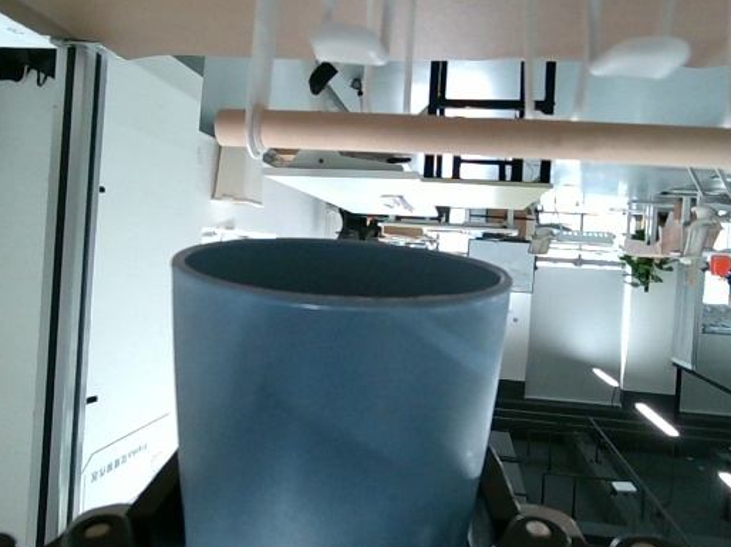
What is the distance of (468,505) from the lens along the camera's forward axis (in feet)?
0.382

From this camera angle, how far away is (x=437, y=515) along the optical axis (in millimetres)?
107

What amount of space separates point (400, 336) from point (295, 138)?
12.0 centimetres

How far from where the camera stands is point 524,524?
0.369 feet

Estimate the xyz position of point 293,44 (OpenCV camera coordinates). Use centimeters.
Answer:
(-7.3, -23.2, 54.9)

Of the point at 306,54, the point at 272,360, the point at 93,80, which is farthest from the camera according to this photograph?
the point at 93,80

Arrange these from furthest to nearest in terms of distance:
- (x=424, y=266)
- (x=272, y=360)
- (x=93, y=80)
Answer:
(x=93, y=80) → (x=424, y=266) → (x=272, y=360)

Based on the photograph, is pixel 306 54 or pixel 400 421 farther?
pixel 306 54

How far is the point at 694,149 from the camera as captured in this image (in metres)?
0.176

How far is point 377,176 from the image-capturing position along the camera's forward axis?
1596mm

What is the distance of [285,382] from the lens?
9.3cm

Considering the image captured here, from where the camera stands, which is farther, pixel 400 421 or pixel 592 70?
pixel 592 70

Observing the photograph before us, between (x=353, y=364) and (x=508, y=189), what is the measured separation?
159.4 cm

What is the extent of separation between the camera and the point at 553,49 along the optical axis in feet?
1.702

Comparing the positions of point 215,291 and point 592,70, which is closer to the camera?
point 215,291

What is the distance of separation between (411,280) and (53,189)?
59.0 centimetres

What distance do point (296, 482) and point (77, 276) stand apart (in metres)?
0.596

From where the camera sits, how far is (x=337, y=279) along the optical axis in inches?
6.18

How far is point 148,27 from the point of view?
52.8 centimetres

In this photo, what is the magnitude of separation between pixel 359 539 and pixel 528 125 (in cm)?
13.9

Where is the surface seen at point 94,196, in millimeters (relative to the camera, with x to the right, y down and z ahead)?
(-316, -90, 640)

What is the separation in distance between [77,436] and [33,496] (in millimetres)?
81

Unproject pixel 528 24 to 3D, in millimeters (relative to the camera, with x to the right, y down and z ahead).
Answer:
(137, -209, 452)
